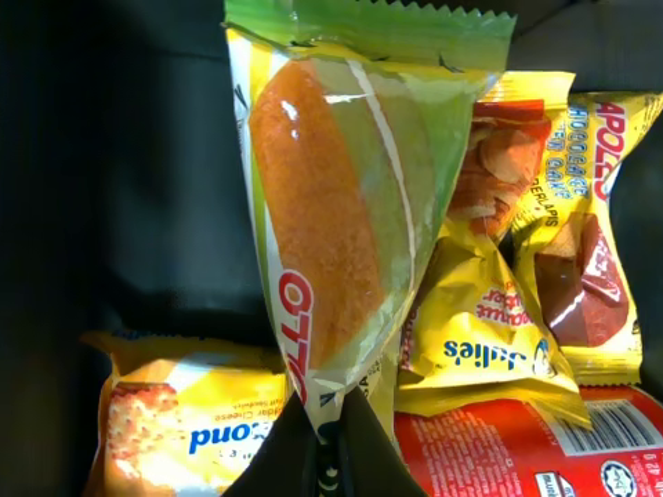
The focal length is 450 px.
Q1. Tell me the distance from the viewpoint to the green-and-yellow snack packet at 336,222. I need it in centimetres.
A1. Around 7.6 cm.

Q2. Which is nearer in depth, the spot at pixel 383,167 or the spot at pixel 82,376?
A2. The spot at pixel 383,167.

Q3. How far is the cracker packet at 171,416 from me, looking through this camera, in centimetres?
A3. Around 13.2 cm.

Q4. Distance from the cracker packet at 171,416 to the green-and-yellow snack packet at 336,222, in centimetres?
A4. Around 9.2 cm.

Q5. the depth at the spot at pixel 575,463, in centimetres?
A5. Around 12.6 cm.

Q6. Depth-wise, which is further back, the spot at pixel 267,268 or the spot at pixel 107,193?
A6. The spot at pixel 107,193.

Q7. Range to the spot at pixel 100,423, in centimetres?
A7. Around 13.1 cm.

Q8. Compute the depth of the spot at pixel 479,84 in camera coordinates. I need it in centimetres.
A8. Around 8.5 cm.

